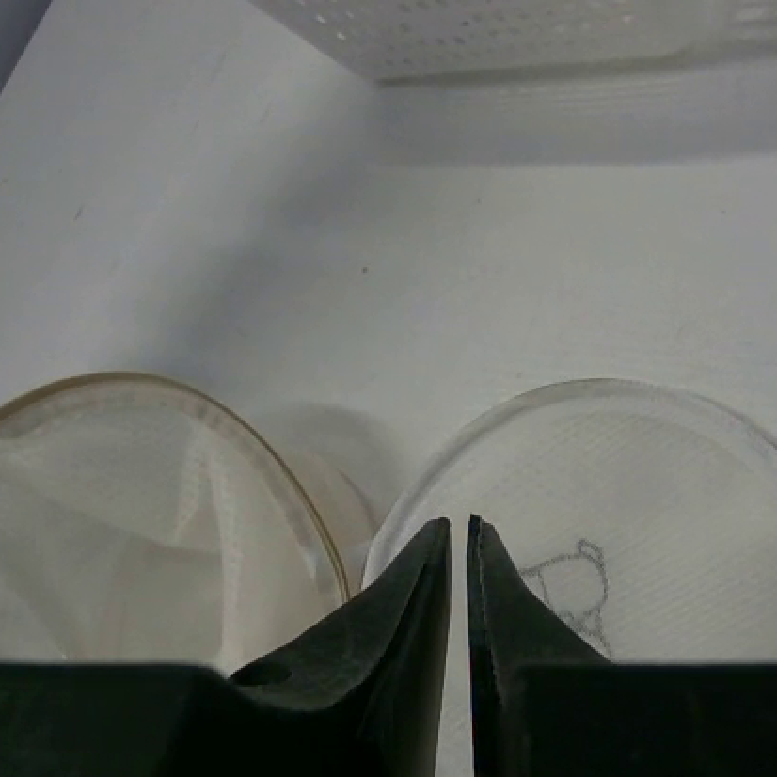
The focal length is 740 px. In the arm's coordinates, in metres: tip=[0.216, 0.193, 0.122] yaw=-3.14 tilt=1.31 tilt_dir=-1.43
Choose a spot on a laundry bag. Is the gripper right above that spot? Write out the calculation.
Laundry bag: at (74, 508)
Going straight down, the gripper lands at: (630, 625)
Gap right in the picture ≈ -0.200 m
Gap up in the picture ≈ 0.047 m
Picture right, in the arm's axes = (cos(yaw), sin(yaw)) = (cos(-3.14), sin(-3.14)) = (-1.000, -0.002)
Picture up, in the arm's axes = (-sin(yaw), cos(yaw)) = (0.002, -1.000)
Move = gap right * picture right + gap up * picture up = -0.200 * (-1.000, -0.002) + 0.047 * (0.002, -1.000) = (0.200, -0.047) m
Target = tip + move = (0.216, 0.193) + (0.200, -0.047) = (0.416, 0.146) m
Distance to move = sqrt(0.200^2 + (-0.047)^2) = 0.205 m
Lined up (within 0.02 m)? 0.205 >= 0.02, so no
